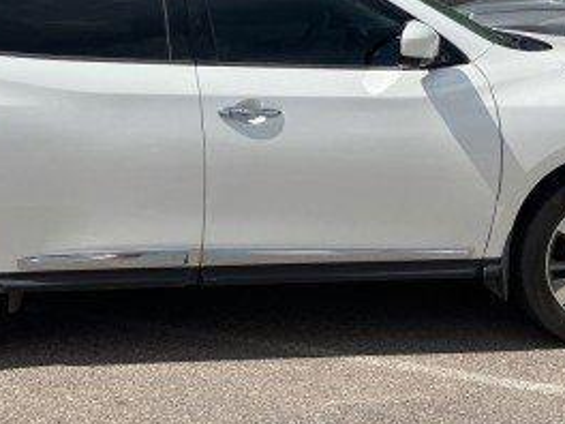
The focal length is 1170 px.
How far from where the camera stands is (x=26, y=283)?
446 centimetres

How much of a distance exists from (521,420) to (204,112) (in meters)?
1.59

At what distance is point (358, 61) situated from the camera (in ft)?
15.1

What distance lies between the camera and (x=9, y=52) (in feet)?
14.4

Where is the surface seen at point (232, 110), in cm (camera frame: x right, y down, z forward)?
(-19, -39, 443)

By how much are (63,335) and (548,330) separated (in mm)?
2039

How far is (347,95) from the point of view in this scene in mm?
4516

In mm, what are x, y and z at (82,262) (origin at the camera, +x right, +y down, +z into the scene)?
(-768, 192, 4466)

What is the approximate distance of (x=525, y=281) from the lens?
15.8 feet

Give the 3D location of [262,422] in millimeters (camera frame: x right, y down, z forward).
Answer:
(-74, 737, 4173)

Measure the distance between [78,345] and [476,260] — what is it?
5.51ft

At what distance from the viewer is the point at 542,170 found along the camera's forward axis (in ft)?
15.4

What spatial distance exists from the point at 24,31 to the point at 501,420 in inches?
89.7

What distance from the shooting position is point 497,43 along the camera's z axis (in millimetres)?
4889

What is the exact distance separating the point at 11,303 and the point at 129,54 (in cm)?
109

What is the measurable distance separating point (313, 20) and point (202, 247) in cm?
100

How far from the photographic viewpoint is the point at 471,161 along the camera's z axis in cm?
463

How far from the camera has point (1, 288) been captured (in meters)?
4.45
